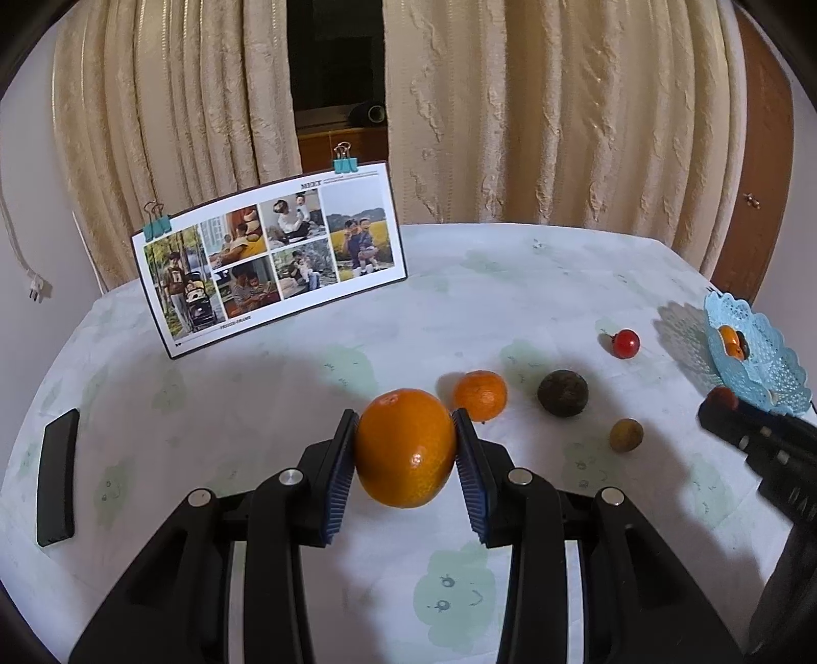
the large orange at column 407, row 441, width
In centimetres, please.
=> 3.4 cm, roughly.
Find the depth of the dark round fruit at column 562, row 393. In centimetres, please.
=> I'd estimate 21.0 cm.
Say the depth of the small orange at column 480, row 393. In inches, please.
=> Estimated at 8.0 in.
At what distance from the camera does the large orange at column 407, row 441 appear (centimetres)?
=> About 9.5 cm from the camera.
